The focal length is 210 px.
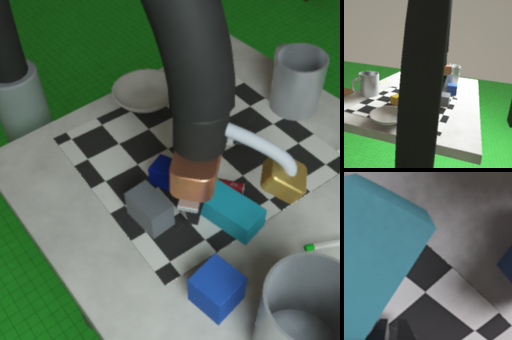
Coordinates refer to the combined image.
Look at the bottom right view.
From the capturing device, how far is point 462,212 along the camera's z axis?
0.107 meters

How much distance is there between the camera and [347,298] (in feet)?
0.274

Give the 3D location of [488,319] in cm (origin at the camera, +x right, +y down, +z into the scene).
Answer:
(4.3, 4.4, 13.9)

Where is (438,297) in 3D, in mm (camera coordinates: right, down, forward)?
(6, 25, 126)

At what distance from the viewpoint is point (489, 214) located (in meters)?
0.109

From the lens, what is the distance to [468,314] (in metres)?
0.135

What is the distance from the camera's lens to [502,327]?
0.477 ft

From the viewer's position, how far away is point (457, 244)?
115mm

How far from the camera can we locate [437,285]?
12.3 cm

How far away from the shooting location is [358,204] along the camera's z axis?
0.068m

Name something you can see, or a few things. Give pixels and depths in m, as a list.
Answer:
- block [356,262]: 0.077 m
